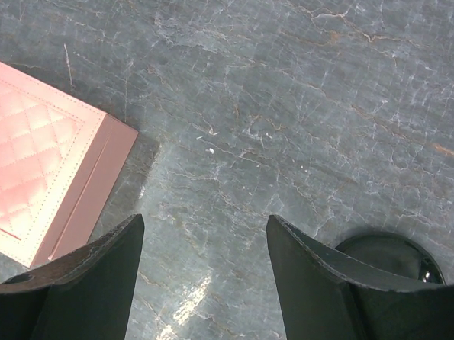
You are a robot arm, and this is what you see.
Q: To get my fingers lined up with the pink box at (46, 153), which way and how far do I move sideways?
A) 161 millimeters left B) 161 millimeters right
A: A)
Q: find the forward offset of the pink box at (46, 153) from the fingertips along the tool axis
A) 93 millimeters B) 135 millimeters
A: B)
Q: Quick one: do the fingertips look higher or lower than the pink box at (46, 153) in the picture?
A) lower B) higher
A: A)
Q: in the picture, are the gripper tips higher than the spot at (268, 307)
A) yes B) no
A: A)
